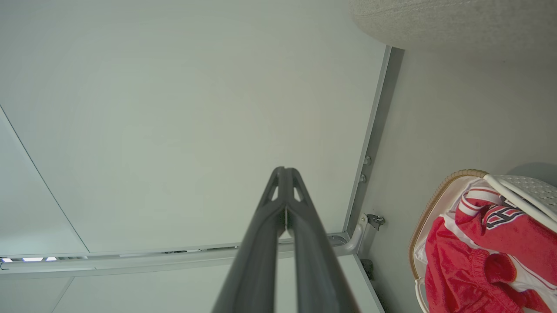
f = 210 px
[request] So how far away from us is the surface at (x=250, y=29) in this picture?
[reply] The surface at (x=250, y=29) appears at a camera distance of 61.4cm.
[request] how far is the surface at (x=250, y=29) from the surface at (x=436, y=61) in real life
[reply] Taking depth into account, the surface at (x=436, y=61) and the surface at (x=250, y=29) are 53.4cm apart.
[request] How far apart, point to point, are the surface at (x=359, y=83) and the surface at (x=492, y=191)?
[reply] The distance of the surface at (x=359, y=83) from the surface at (x=492, y=191) is about 52.4cm.
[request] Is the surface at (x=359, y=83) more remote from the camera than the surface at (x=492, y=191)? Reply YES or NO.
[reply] YES
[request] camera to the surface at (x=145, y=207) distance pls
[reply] The distance from the camera to the surface at (x=145, y=207) comes out to 88.2cm.
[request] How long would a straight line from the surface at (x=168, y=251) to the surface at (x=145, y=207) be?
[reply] In the real scene, the surface at (x=168, y=251) and the surface at (x=145, y=207) are separated by 29.9cm, point to point.
